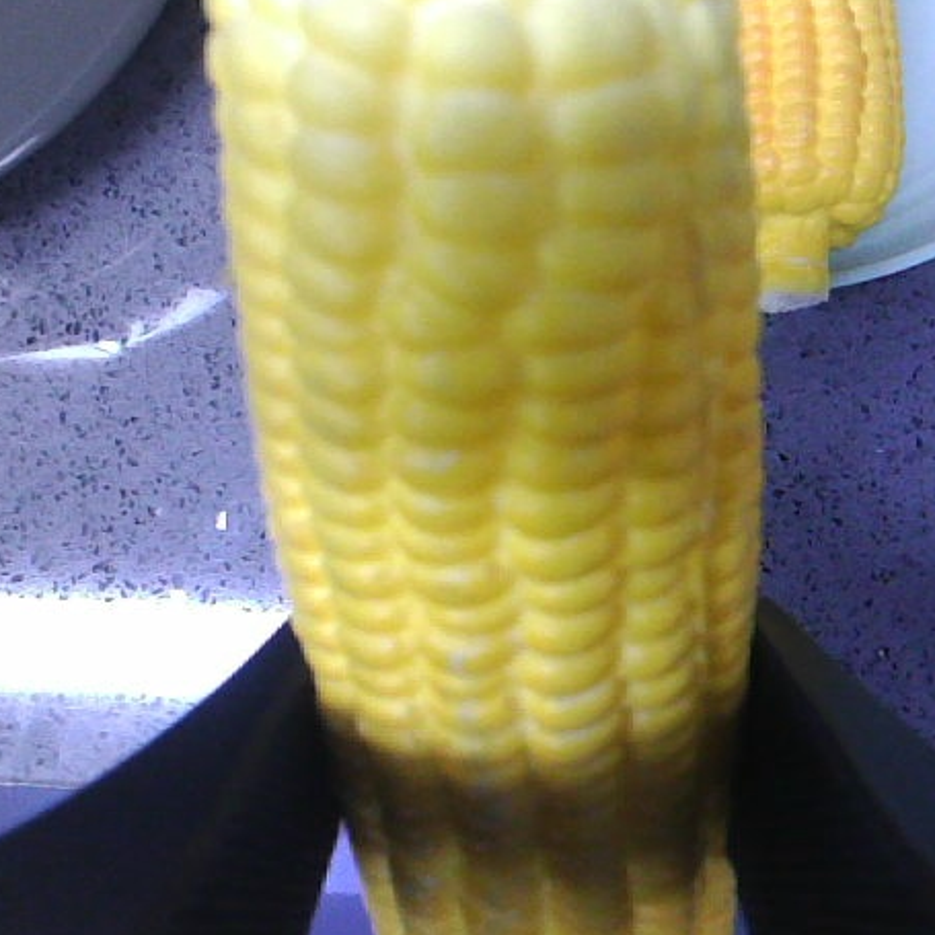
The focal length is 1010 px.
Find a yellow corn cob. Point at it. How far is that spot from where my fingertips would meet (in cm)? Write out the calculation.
Where the fingertips would meet: pixel (548, 670), depth ≈ 12.0 cm
Yellow corn cob: pixel (488, 153), depth ≈ 6.5 cm
Forward = object depth − fingertip depth = 6.5 − 12.0 = -5.5 cm
Right of the fingertips ≈ -0.4 cm
Down from the fingertips ≈ -4.7 cm
Distance = √(forward² + right² + down²) = √((-5.5)² + (-0.4)² + (-4.7)²) = 7.2 cm
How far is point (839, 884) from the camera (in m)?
0.081
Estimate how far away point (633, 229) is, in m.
0.070
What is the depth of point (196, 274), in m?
0.247
